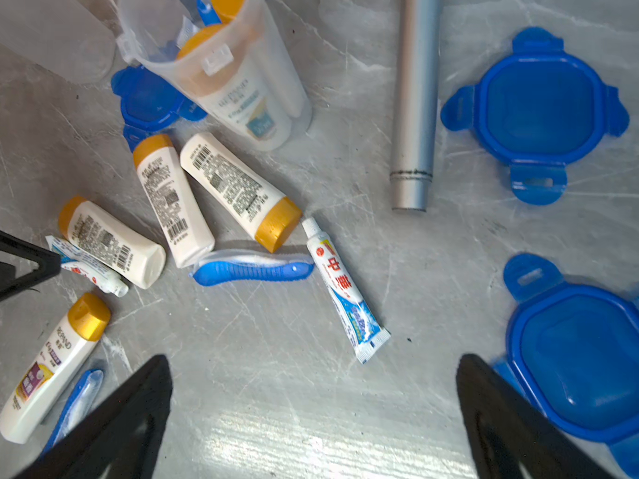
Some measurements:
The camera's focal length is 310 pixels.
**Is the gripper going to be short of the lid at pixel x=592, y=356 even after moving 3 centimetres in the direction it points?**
Yes.

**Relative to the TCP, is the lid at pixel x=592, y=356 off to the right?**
Yes.

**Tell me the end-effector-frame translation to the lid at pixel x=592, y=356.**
17.6 centimetres to the right, 8.7 centimetres down, 7.3 centimetres forward.

